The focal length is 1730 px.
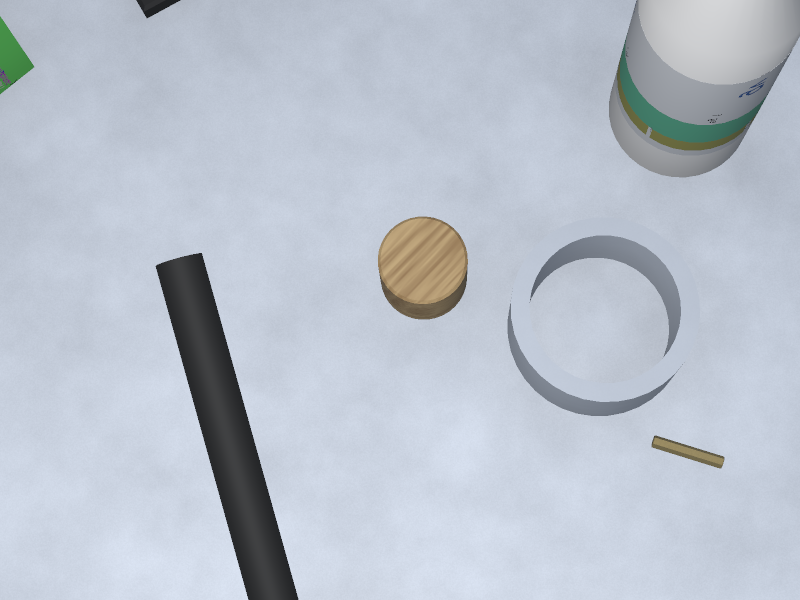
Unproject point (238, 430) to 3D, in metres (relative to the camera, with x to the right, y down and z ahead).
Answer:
(-0.073, 0.059, 0.780)

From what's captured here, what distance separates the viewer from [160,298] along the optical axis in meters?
0.926

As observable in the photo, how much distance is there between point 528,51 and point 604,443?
0.720ft

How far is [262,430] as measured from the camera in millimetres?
910

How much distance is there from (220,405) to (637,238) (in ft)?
0.778

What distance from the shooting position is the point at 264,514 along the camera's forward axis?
30.70 inches

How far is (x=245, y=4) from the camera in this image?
961 mm

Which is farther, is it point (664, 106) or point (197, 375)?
point (664, 106)

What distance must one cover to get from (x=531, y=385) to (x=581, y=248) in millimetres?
76

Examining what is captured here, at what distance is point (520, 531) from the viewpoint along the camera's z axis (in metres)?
0.895

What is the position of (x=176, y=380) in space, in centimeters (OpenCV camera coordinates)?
(-11.8, 4.3, 91.7)

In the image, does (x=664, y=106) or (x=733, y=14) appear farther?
(x=664, y=106)

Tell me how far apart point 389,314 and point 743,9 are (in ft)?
0.909

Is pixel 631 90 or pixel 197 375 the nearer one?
pixel 197 375

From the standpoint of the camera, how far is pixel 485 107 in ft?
3.098

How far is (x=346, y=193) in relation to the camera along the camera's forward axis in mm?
936

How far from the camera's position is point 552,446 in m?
0.904
